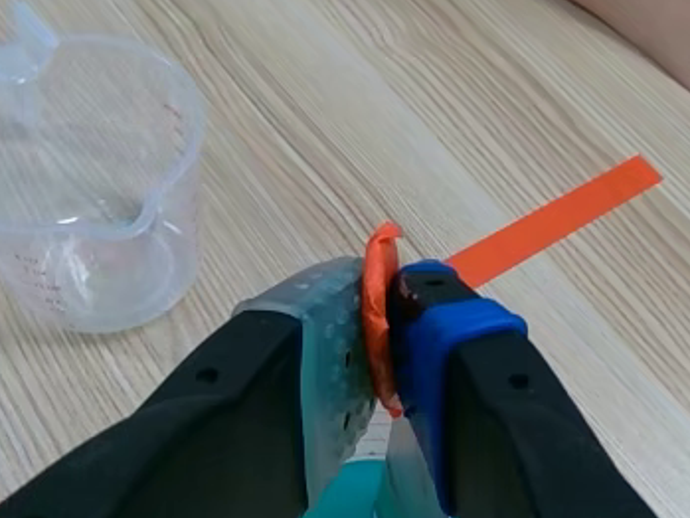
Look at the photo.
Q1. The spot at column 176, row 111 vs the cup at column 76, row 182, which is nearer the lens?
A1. The spot at column 176, row 111.

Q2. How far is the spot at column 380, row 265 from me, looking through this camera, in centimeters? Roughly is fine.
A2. 12 centimeters.

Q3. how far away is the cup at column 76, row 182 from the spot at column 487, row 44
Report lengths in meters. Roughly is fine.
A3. 0.23 meters.

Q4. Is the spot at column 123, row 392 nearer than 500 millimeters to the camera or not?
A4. Yes.

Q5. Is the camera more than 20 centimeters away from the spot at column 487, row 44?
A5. Yes.

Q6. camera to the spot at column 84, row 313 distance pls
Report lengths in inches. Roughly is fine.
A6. 12 inches.

